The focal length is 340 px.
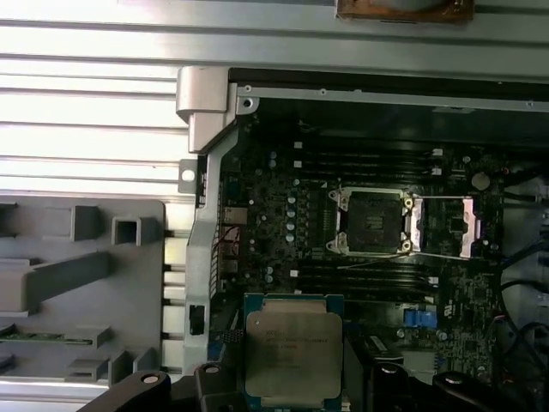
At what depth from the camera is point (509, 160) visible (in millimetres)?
386

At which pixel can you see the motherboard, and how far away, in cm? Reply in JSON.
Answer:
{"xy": [283, 207], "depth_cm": 37.3}

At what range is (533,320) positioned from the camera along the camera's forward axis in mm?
383

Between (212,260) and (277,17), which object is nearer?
(212,260)

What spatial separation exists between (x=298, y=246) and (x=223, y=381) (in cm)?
27.5

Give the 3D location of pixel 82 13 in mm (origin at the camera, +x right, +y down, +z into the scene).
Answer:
(-225, -232, 398)

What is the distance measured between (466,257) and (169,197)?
319 mm

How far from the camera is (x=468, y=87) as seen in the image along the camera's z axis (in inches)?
8.80

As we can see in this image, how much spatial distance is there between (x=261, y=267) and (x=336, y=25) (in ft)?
0.965

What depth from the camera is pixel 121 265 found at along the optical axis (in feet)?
1.277

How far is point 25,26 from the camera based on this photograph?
39.9cm

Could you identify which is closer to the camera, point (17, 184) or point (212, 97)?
point (212, 97)

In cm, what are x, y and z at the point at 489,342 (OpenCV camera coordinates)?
(24.0, 14.8, 37.3)

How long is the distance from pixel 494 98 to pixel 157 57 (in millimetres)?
348

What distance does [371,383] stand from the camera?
10.6cm

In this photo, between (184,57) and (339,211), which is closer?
(339,211)

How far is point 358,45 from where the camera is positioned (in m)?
0.397

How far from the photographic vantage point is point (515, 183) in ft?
1.252
